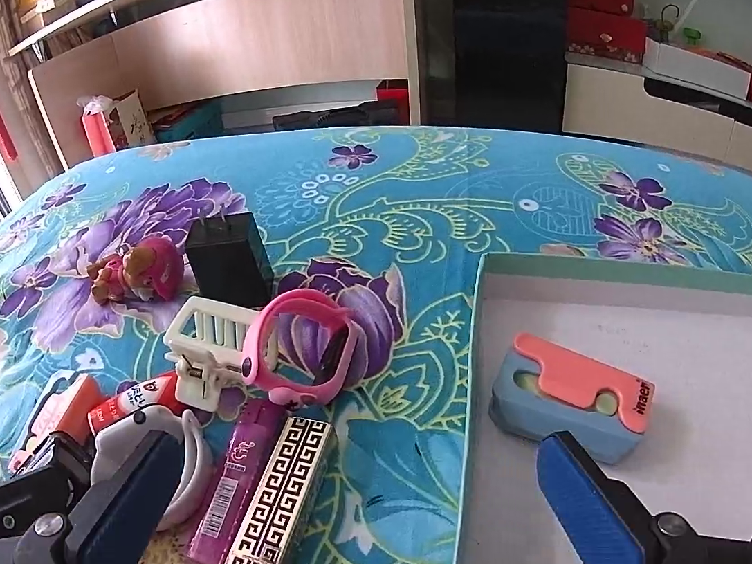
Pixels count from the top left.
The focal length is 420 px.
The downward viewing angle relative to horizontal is 42°.
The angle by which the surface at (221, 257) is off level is 88°.
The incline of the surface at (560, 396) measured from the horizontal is 8°.
